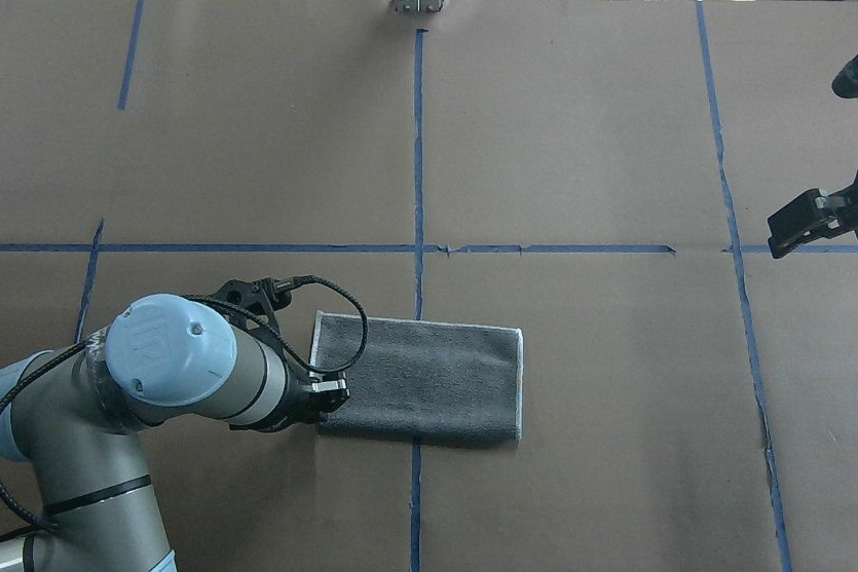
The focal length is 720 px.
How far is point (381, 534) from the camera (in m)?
0.772
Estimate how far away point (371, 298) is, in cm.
87.0
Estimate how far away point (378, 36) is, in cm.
101.9
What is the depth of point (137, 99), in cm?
97.4
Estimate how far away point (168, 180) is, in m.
0.930
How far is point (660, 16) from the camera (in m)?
1.029
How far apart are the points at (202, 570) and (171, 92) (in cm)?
62.8
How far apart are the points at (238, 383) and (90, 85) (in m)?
0.663
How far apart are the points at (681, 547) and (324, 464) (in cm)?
39.8
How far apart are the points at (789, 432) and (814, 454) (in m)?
0.035
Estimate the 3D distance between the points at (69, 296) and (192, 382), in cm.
47.3
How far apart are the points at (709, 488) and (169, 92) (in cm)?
85.1
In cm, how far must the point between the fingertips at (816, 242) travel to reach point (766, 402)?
21.3
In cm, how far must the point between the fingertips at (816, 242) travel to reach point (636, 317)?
22.2
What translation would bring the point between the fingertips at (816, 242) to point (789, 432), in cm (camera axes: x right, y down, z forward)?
3.4, 20.1, 12.2
